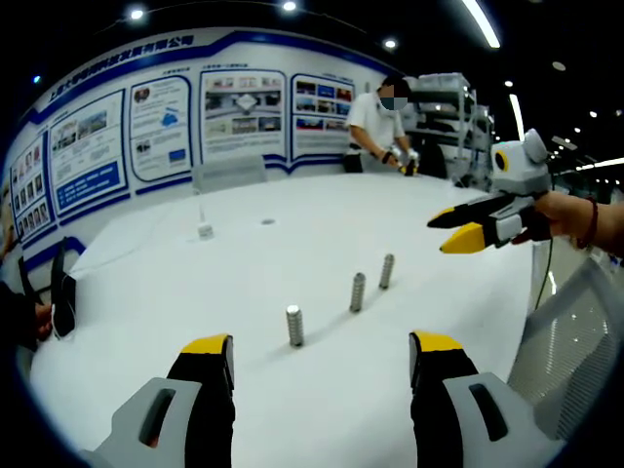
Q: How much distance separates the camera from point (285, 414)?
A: Approximately 0.4 feet.
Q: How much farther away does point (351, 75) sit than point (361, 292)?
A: Approximately 6.3 feet.
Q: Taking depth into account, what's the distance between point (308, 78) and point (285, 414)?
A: Approximately 9.0 feet.
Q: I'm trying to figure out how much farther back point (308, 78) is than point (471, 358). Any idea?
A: Approximately 5.8 feet.
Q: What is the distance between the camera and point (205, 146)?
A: Approximately 5.6 feet.
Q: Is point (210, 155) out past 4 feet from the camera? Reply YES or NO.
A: YES.
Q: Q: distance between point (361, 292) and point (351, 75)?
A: Approximately 10.0 feet.
